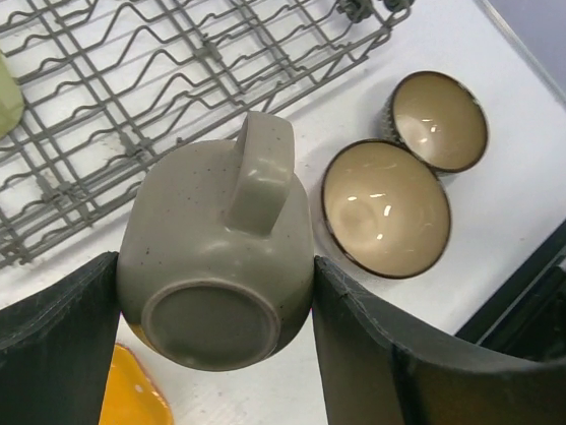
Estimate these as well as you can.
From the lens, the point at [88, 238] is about 371 mm away.
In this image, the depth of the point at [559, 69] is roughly 660 mm.
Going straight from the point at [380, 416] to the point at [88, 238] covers 348 mm.
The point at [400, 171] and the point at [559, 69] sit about 384 mm from each other.
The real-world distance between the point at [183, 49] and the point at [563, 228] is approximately 487 mm.
